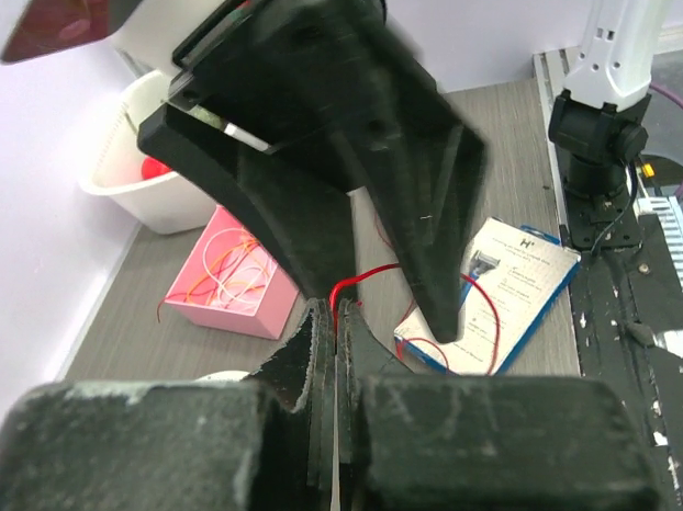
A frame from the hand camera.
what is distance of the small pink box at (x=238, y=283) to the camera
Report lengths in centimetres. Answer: 63.4 cm
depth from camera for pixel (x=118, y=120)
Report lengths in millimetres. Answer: 787 mm
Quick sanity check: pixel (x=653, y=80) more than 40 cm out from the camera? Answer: yes
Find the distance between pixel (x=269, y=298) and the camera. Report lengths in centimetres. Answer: 53.2 cm
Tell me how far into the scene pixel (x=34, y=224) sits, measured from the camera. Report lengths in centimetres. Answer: 66.2 cm
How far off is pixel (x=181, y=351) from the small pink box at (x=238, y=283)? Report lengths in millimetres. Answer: 123 mm
